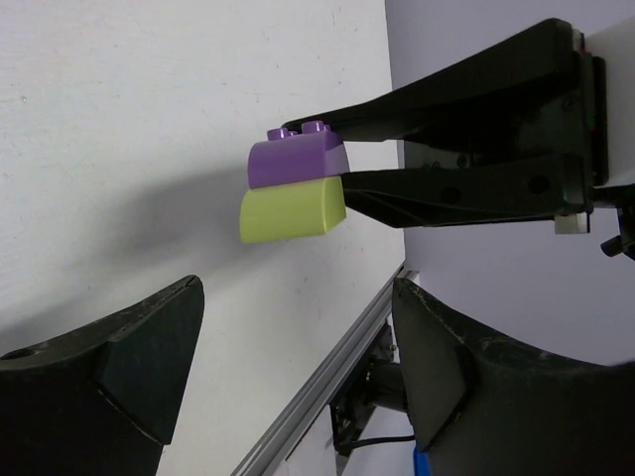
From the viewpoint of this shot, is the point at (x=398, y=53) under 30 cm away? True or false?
false
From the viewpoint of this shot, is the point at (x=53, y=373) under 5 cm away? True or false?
false
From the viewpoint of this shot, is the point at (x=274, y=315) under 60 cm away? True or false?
true
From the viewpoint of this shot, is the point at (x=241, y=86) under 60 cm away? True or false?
true
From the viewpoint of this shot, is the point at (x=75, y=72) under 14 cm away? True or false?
false
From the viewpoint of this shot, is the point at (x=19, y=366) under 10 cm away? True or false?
true
